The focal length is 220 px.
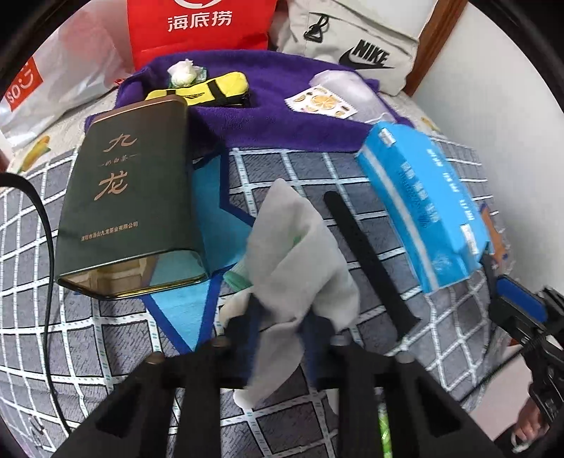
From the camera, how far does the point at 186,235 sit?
81 mm

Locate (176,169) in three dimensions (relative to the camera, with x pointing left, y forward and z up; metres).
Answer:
(0.048, 0.091, 0.036)

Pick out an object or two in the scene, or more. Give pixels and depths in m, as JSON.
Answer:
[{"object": "purple towel", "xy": [275, 116], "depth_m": 0.155}, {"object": "white glove", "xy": [300, 254], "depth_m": 0.097}]

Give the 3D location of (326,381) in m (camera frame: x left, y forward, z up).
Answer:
(-0.017, 0.065, -0.048)

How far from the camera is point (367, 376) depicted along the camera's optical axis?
58mm

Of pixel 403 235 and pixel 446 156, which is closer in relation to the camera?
pixel 403 235

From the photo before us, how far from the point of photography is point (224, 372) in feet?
0.21

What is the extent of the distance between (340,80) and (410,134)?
13.5 cm

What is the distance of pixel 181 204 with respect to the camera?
8.6cm

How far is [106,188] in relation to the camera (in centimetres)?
7.6

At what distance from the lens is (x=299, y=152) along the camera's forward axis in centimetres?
19.2

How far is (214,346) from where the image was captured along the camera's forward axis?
76 millimetres

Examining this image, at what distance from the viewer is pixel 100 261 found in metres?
0.07

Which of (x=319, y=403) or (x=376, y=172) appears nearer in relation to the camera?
(x=319, y=403)

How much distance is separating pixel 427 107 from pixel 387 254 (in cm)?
65.6

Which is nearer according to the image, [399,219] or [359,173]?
[399,219]

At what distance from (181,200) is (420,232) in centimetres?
17.3

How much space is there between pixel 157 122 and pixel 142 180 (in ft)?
0.15
